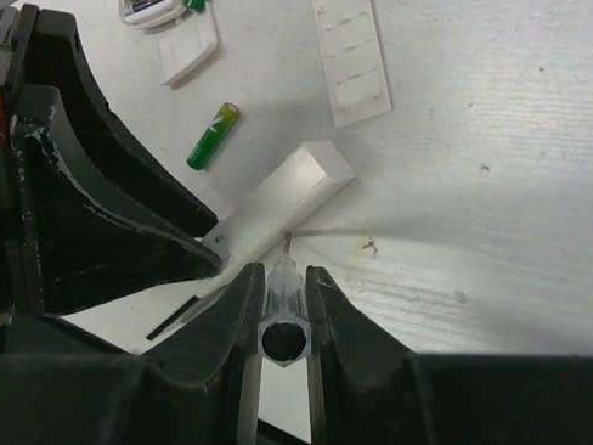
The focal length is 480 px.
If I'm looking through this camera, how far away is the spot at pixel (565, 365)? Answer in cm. Approx. 3.4 cm
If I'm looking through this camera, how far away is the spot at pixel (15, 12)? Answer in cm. Approx. 16.9 cm
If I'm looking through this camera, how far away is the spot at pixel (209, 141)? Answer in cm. Approx. 26.5 cm
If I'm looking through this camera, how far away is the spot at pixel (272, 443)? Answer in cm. Approx. 25.7 cm
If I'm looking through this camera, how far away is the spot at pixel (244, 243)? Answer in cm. Approx. 22.8 cm
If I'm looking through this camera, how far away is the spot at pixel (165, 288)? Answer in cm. Approx. 30.3 cm
